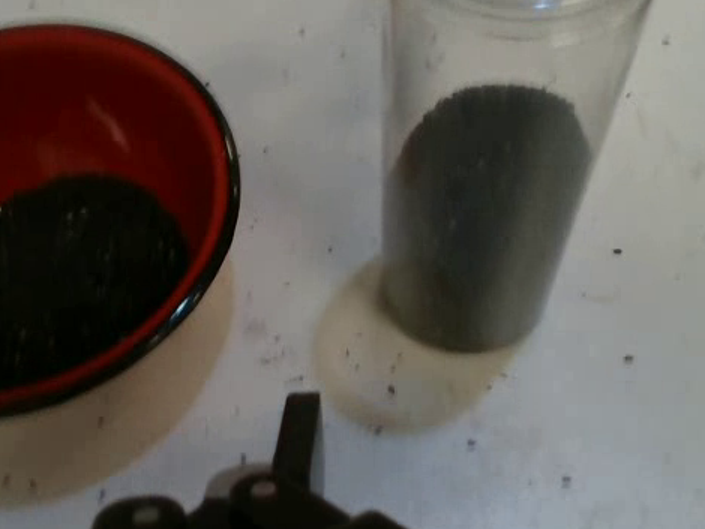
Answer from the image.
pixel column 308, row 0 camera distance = 42.4 centimeters
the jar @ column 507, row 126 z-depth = 21.3 centimeters
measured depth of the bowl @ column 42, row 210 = 36.7 centimeters
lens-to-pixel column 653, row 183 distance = 36.4 centimeters
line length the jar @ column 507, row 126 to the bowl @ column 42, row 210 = 22.4 centimeters
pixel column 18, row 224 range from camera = 36.5 centimeters
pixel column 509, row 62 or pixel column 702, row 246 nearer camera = pixel column 509, row 62
